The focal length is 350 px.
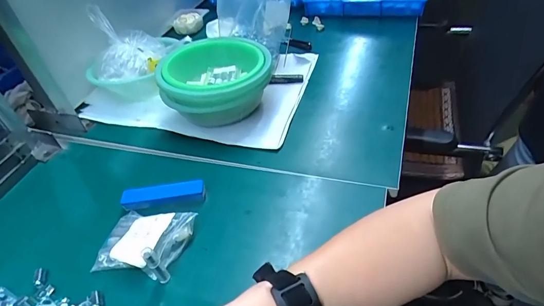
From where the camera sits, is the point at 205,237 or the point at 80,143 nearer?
the point at 205,237

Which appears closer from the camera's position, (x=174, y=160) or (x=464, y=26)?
(x=174, y=160)

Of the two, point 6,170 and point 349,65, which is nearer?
point 6,170

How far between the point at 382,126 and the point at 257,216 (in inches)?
9.82

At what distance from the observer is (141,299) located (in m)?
0.389

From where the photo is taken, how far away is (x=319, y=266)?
31.6 centimetres

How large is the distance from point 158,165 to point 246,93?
0.587 feet

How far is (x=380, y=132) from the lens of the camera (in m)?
0.539

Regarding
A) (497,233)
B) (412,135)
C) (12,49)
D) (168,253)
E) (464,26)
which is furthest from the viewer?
(464,26)

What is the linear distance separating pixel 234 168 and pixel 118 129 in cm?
25.5

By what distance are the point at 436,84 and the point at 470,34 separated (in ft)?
0.555

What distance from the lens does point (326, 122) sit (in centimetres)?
56.8

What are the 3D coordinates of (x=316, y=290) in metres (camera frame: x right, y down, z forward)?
(0.039, 0.121, 0.305)

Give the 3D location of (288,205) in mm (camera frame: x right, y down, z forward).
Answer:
(22, 68, 451)

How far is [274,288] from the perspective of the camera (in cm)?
30.3

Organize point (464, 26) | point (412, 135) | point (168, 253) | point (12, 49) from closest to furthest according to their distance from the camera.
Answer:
point (168, 253) → point (12, 49) → point (412, 135) → point (464, 26)

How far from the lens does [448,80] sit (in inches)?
41.76

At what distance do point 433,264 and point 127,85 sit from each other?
56.3 centimetres

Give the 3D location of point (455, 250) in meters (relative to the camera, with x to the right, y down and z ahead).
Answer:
(0.164, 0.087, 0.311)

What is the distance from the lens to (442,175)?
0.831 meters

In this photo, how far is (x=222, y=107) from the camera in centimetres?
54.4

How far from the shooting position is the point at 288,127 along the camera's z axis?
54.4cm

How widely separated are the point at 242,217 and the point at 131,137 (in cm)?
26.6
